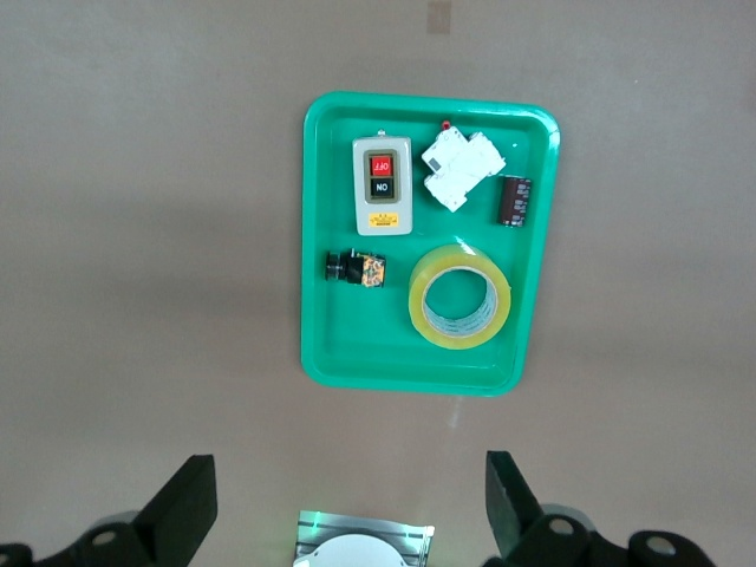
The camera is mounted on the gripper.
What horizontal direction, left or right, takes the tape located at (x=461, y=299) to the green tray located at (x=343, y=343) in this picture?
left
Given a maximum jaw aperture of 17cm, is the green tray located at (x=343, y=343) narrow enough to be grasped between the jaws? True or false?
False
